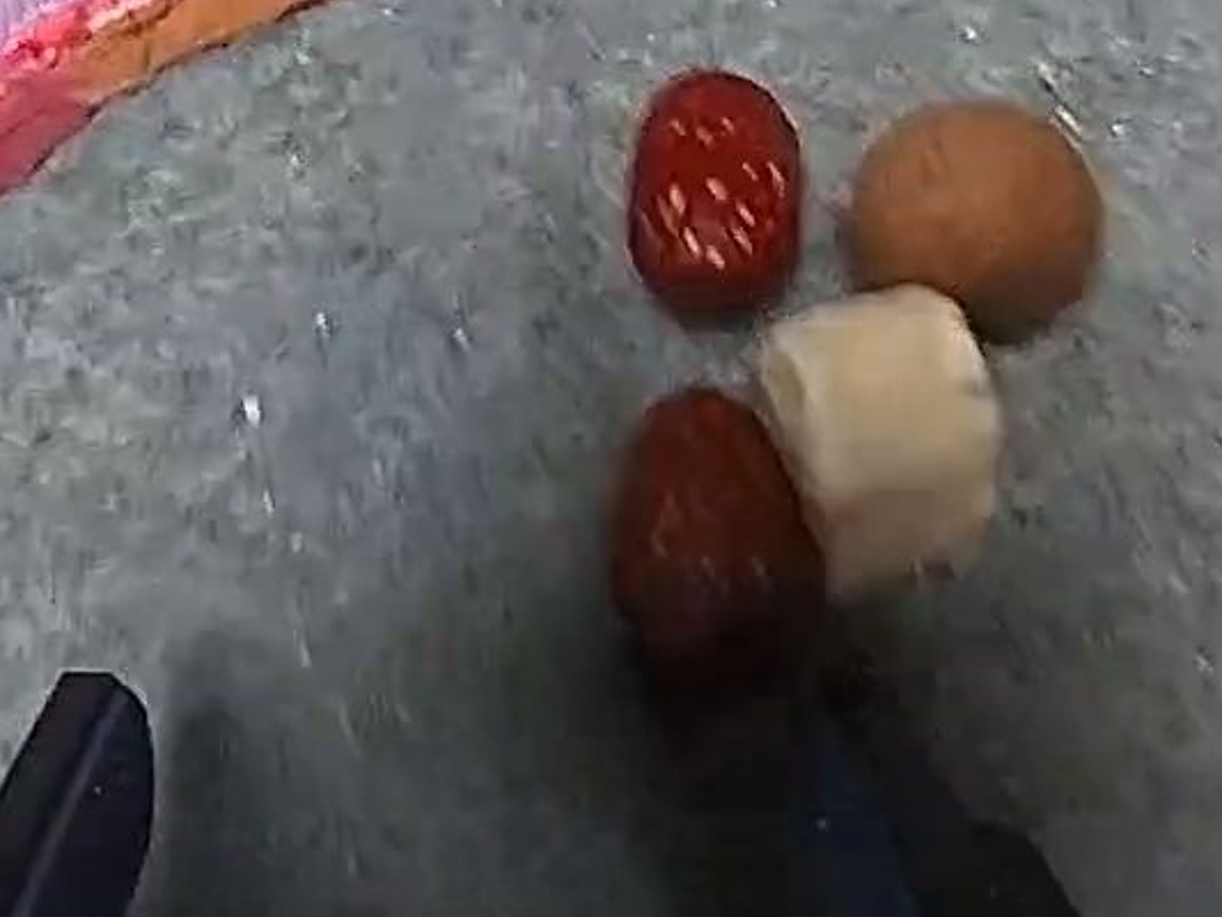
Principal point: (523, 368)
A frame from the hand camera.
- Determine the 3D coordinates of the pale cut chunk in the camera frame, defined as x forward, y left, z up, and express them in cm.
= (11.9, -3.6, -0.9)
